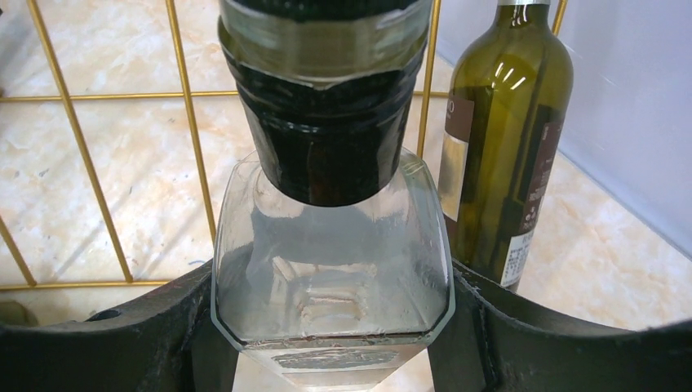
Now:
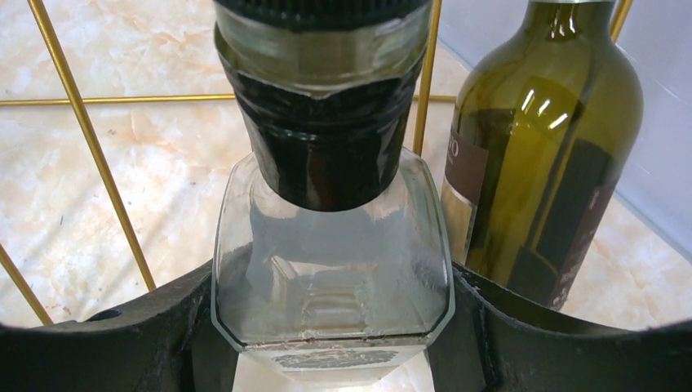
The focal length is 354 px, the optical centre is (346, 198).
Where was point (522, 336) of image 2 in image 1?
on the gripper
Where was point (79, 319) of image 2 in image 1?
[145, 269]
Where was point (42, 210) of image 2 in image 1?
[115, 182]
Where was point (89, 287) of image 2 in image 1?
[153, 242]
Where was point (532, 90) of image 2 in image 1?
[501, 62]
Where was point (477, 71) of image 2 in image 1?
[465, 55]
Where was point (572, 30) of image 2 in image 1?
[525, 20]
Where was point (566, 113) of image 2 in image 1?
[525, 77]
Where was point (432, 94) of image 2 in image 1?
[432, 91]
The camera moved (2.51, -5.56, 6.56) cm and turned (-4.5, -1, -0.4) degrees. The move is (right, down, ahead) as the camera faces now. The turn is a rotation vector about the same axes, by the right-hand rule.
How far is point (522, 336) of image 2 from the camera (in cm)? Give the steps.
In image 1: it moves with the camera, so can't triangulate
Depth ≈ 6.0 cm
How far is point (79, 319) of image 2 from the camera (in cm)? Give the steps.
In image 1: (145, 269)
Lens distortion: small
Without the rotation = (145, 269) rotated by (4.5, 1, 0.4) degrees = (155, 239)
Disparity in y = 239 - 319 = -80 px
Pixels from centre = 239 - 198 = 41 px
Depth = (focal length · move down - pixels from centre · move ahead) / disparity = (354 · (-5.56) - 41 · 6.56) / (-80) = (-1968.24 - 268.96) / (-80) = -2237.2 / (-80) = 28.0 cm
